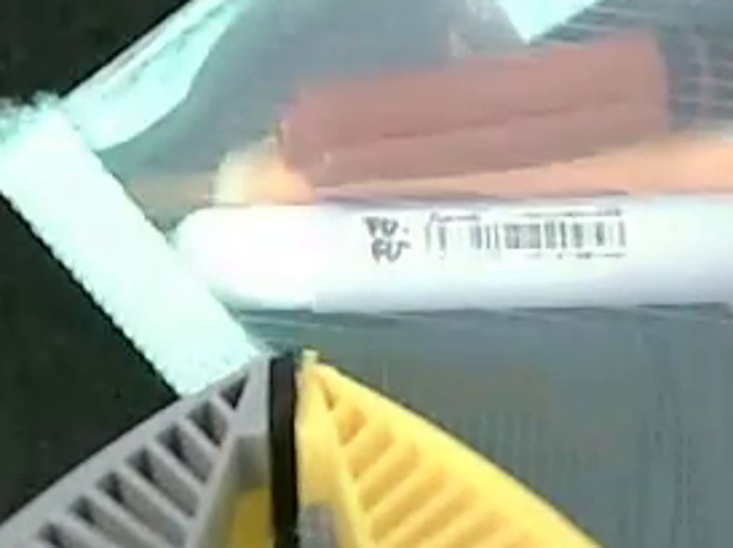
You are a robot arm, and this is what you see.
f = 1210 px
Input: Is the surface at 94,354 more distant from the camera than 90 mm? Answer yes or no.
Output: Yes
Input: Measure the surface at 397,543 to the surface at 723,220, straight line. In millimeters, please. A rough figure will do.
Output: About 57 mm
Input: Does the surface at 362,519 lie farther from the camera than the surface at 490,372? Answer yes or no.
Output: No
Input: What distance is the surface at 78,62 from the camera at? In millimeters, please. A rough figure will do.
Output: About 137 mm
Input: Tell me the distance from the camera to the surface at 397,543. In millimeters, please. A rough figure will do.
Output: About 107 mm
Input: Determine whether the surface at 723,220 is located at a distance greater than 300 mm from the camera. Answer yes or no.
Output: No
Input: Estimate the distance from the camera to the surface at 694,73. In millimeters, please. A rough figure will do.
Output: About 141 mm
